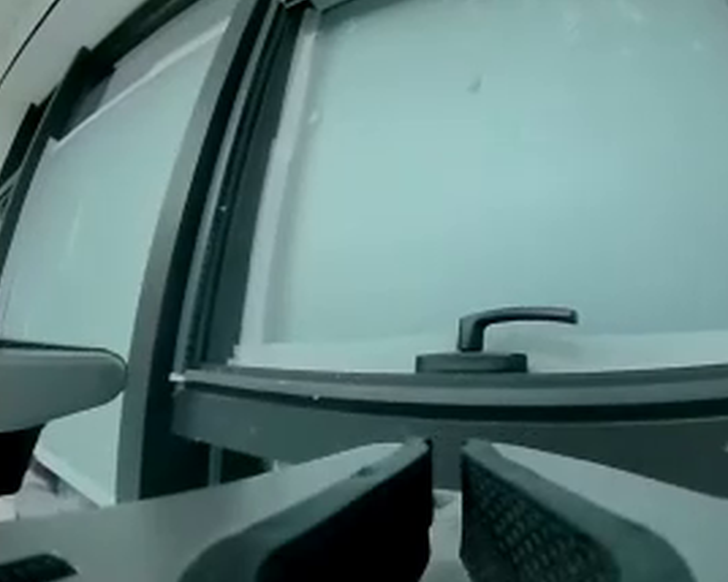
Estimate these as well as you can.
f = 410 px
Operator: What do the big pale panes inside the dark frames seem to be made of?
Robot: Frosted or cloudy glass
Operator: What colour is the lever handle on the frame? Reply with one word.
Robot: Black
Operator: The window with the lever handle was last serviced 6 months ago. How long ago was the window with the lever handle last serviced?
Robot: 6 months ago
Operator: Can you see whether pixel (468,80) or pixel (357,4) is farther from the camera?
Robot: pixel (357,4)
Operator: So which is further, pixel (88,232) or the handle at (520,316)?
Robot: pixel (88,232)
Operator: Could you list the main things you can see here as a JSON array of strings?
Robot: ["window panes", "dark window frames", "lever handle", "gripper jaws", "grey object with a rounded end at the left edge"]
